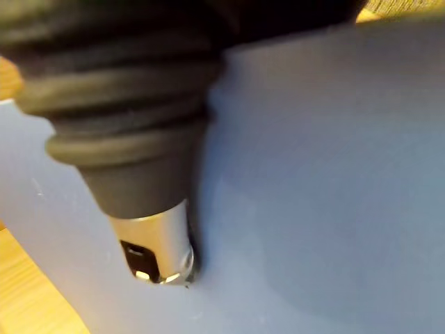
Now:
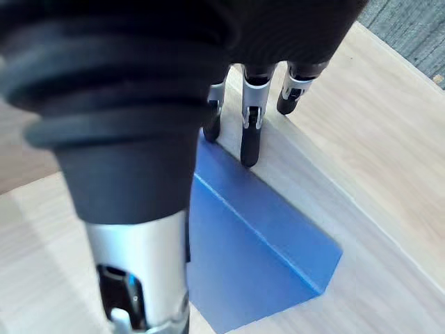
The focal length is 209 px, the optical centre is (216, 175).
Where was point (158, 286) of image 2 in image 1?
moved
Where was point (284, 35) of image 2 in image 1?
moved
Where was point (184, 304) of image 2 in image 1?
on the gripper
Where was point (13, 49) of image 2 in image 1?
on the gripper
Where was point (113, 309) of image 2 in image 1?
on the gripper
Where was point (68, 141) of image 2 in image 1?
on the gripper
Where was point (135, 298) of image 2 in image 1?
moved
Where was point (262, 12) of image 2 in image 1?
moved
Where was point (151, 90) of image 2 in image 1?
on the gripper
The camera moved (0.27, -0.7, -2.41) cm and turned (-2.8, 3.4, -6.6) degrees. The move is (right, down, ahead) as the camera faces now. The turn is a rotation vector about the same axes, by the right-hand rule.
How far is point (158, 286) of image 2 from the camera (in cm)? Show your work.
Same point in image 1: it moved, so can't triangulate
Depth by eye ≈ 6.5 cm
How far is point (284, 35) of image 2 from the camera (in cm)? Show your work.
Same point in image 1: it moved, so can't triangulate
Depth by eye ≈ 7.1 cm
